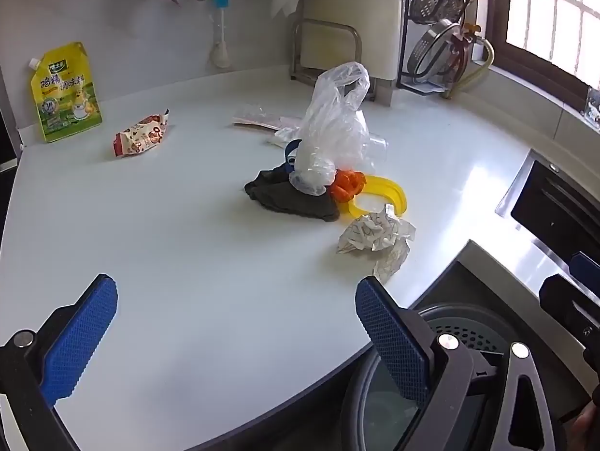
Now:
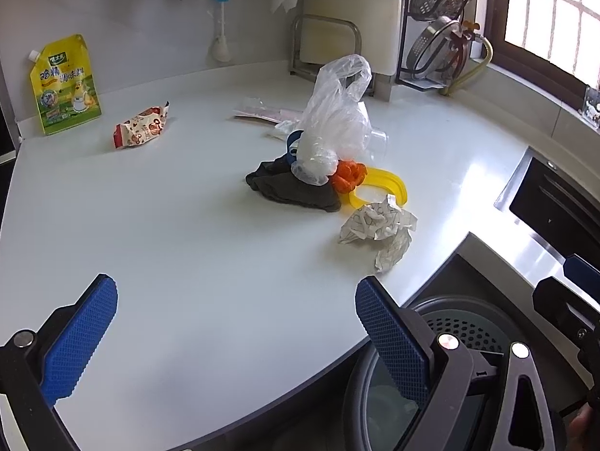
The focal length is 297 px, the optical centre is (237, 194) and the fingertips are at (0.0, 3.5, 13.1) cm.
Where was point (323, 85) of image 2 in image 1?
[321, 93]
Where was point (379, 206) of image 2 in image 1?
[378, 216]
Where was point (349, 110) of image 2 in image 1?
[347, 119]
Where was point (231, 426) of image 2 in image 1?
[233, 432]
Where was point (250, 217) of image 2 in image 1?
[249, 225]
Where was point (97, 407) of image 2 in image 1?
[98, 410]
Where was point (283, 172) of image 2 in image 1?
[282, 182]
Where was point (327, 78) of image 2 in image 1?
[325, 86]
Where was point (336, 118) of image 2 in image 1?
[334, 127]
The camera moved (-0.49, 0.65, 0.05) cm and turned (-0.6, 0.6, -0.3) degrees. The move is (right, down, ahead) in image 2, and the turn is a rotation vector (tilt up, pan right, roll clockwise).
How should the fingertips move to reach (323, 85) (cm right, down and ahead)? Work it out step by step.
Match in image 1: (321, 93)
Lens distortion: small
Without the rotation = (321, 93) rotated by (0.6, -0.6, 0.3) degrees = (318, 90)
Parallax in x = 318 − 323 = -5 px, too small to triangulate
Estimated depth ≈ 28.3 cm
Right of the camera ≈ 8.9 cm
Down from the camera ≈ -11.2 cm
Offset = (right, down, depth) − fingertips = (8.9, -11.2, 28.3) − (0.0, 3.5, 13.1) = (8.9, -14.7, 15.2) cm
Is that point where the fingertips would close? no
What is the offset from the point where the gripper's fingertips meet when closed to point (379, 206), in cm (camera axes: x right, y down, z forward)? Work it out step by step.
Match in image 1: (378, 216)
Lens distortion: too large to triangulate
Estimated depth ≈ 24.4 cm
Right of the camera ≈ 12.8 cm
Down from the camera ≈ 1.1 cm
Offset = (right, down, depth) − fingertips = (12.8, 1.1, 24.4) − (0.0, 3.5, 13.1) = (12.8, -2.4, 11.3) cm
Is that point where the fingertips would close? no
